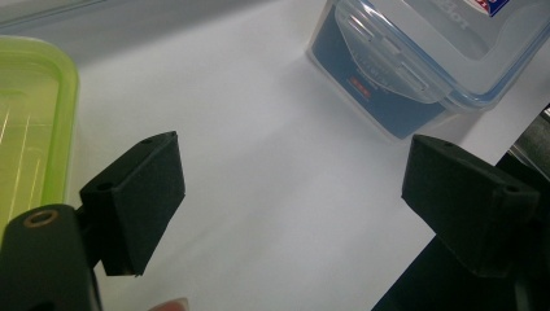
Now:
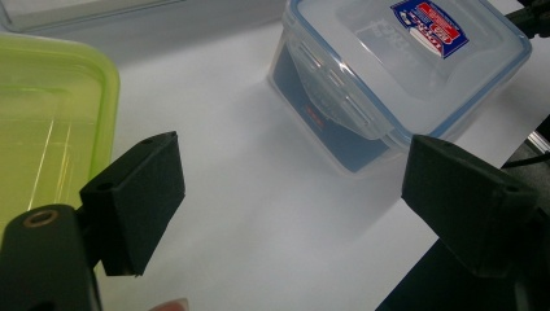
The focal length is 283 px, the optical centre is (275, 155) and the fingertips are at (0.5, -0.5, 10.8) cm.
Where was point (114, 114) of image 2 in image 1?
[73, 114]
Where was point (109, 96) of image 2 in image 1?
[66, 94]
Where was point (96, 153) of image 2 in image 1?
[53, 156]
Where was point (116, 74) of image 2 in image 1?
[72, 70]
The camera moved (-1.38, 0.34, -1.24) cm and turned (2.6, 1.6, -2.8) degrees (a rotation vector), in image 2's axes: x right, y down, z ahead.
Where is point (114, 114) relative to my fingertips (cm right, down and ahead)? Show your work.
Match in image 1: (73, 114)
Lens distortion: small
Without the rotation = (73, 114) rotated by (-2.6, -1.6, 2.8) degrees = (64, 116)
Disparity in x = 64 - 114 = -50 px
Pixels from centre = 64 - 275 = -211 px
Depth = (focal length × move right - pixels from centre × move ahead) / disparity = (283 × (-1.38) - (-211) × (-1.24)) / (-50) = (-390.54 - 261.64) / (-50) = -652.18 / (-50) = 13.0 cm
Right of the camera = (x - centre x) × depth / focal length = (114 - 275) × 13.0 / 283 = -7.4 cm
Down from the camera = (y - centre y) × depth / focal length = (114 - 155) × 13.0 / 283 = -1.9 cm
From the fingertips = (right, down, depth) - fingertips = (-7.4, -1.9, 13.0) - (0.5, -0.5, 10.8) = (-7.9, -1.4, 2.2) cm
Between the fingers? no
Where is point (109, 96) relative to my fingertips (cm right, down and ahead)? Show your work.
Match in image 1: (66, 94)
Lens distortion: small
Without the rotation = (66, 94) rotated by (-2.6, -1.6, 2.8) degrees = (59, 96)
Disparity in x = 59 - 109 = -50 px
Pixels from centre = 59 - 275 = -216 px
Depth = (focal length × move right - pixels from centre × move ahead) / disparity = (283 × (-1.38) - (-216) × (-1.24)) / (-50) = (-390.54 - 267.84) / (-50) = -658.38 / (-50) = 13.2 cm
Right of the camera = (x - centre x) × depth / focal length = (109 - 275) × 13.2 / 283 = -7.7 cm
Down from the camera = (y - centre y) × depth / focal length = (96 - 155) × 13.2 / 283 = -2.8 cm
From the fingertips = (right, down, depth) - fingertips = (-7.7, -2.8, 13.2) - (0.5, -0.5, 10.8) = (-8.2, -2.3, 2.4) cm
Between the fingers? no
